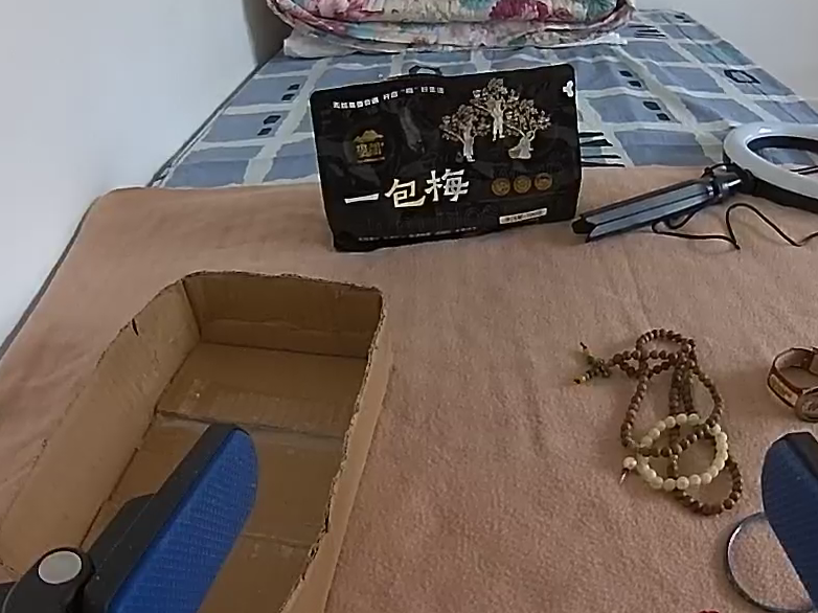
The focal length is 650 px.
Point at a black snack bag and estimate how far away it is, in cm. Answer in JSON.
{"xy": [423, 158], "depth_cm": 56.1}
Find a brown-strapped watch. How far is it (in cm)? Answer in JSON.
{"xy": [817, 399], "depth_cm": 39.2}
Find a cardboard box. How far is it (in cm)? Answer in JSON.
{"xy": [282, 356], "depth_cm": 44.5}
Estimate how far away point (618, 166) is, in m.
0.77
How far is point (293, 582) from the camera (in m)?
0.29
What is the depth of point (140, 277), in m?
0.53
